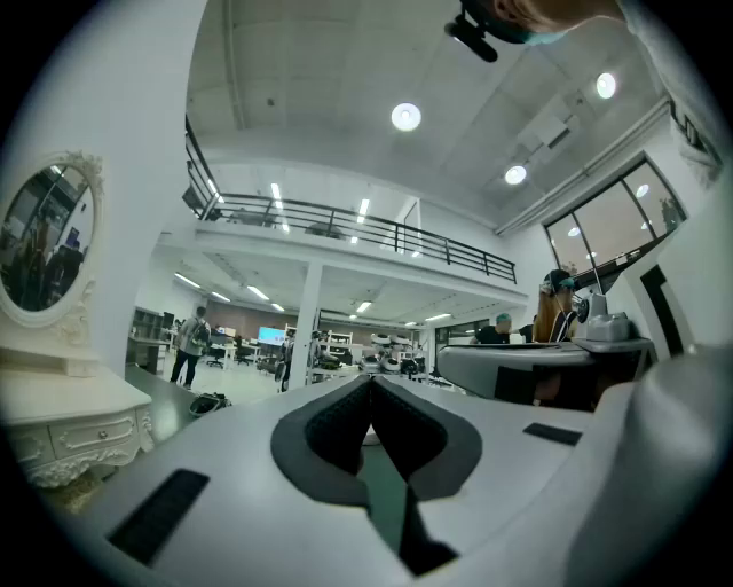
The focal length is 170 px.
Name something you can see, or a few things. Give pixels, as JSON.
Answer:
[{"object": "mirror", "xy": [46, 248]}]

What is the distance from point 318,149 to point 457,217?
163.83 inches

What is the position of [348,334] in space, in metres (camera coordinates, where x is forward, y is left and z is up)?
(5.730, 0.710, -1.433)

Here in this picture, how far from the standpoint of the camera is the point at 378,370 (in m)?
2.44

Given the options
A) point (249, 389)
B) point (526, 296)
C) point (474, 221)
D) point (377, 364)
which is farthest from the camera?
point (474, 221)

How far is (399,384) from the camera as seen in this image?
0.09 meters

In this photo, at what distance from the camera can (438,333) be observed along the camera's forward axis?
6348 mm

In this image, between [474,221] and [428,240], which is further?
[474,221]

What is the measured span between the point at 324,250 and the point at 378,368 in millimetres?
2064

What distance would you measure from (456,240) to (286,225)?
4084 mm

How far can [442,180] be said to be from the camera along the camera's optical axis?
12.678ft

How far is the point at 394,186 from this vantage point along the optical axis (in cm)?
401.5

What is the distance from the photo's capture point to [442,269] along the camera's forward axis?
331.3cm

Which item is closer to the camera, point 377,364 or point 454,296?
point 377,364

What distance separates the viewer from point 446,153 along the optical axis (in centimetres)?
321.7

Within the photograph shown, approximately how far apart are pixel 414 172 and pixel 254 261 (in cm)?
422.2

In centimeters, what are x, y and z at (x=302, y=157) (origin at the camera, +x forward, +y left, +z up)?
(337.0, 160.0, 323.0)

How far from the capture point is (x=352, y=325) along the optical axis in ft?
18.55
